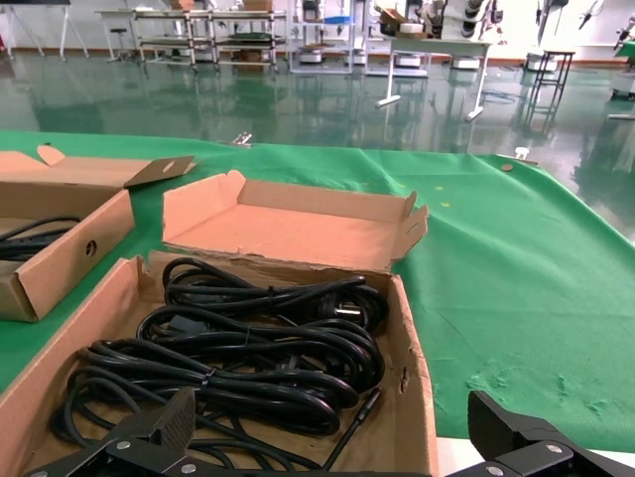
Input: Relative to the camera, is the spot at 194,366 nearer than the spot at 68,185? Yes or no?
Output: yes
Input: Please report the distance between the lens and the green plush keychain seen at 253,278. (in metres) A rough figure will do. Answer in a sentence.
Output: I can't tell, because I don't see any green plush keychain.
Input: Where in the image do you see any box, and how far from the camera (in metres)?
Output: 417,378, 0.25 m
